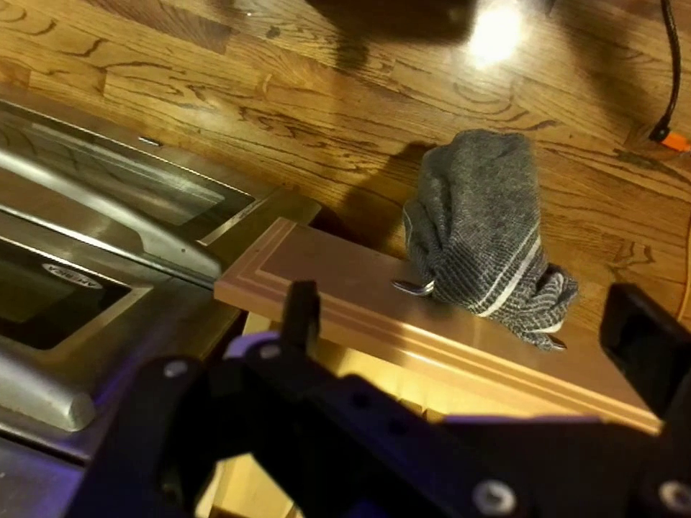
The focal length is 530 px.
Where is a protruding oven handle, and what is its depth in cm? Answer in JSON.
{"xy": [163, 245], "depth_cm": 65.0}
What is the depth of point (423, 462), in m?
0.07
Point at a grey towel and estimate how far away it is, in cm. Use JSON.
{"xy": [471, 216], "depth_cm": 40.7}
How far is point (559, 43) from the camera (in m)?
1.08
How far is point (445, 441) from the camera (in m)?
0.08
